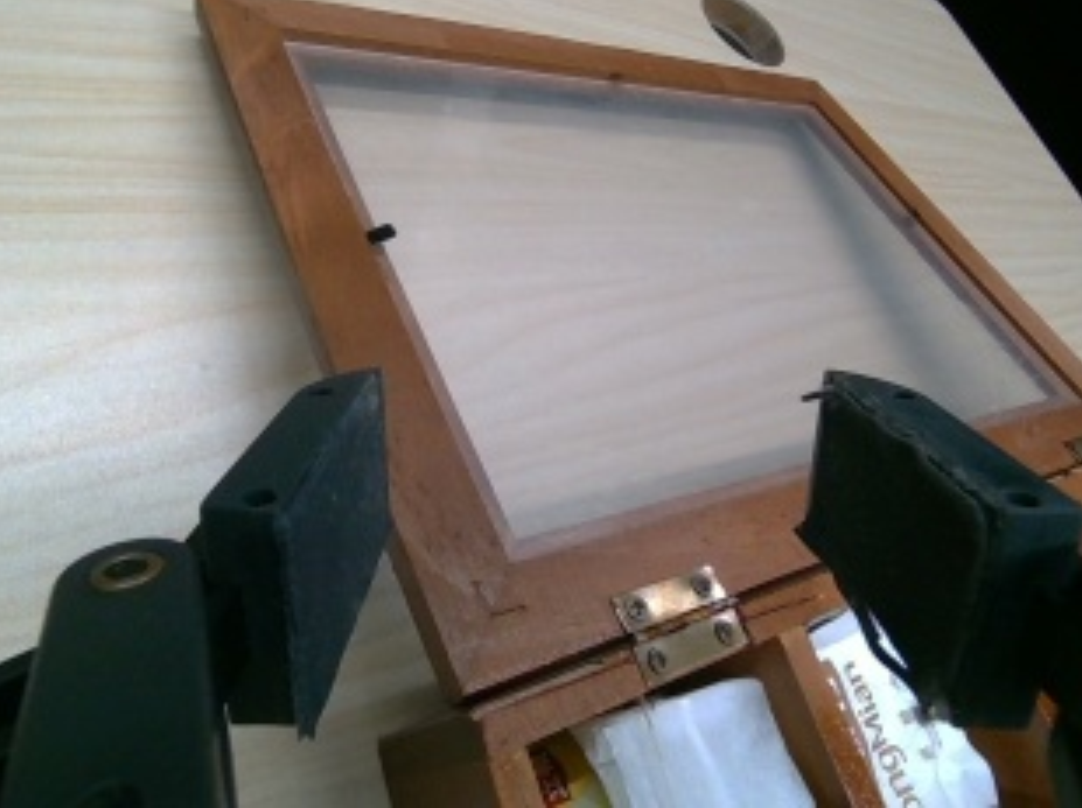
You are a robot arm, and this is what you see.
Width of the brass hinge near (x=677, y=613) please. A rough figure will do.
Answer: It measures about 15 millimeters.
